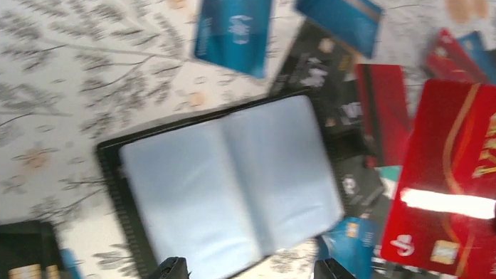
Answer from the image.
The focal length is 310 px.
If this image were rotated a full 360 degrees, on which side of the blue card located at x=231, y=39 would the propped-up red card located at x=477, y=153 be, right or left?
right
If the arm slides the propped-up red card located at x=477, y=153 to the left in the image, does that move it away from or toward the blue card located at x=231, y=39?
toward
